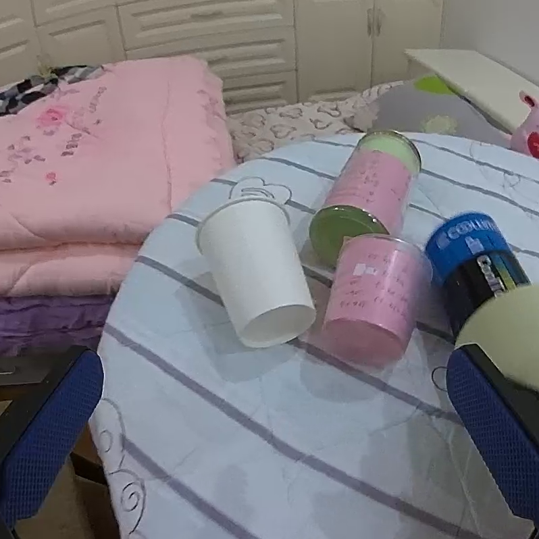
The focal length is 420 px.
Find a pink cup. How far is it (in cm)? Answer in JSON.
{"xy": [376, 301], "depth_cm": 23.8}
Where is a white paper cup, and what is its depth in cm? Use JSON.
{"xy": [258, 274], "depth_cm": 25.8}
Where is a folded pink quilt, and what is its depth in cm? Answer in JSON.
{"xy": [65, 190], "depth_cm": 73.0}
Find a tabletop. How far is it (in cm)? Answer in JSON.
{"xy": [349, 460], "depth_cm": 20.9}
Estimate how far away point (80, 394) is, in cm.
9.2
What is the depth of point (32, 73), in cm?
160.2
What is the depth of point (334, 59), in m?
1.884
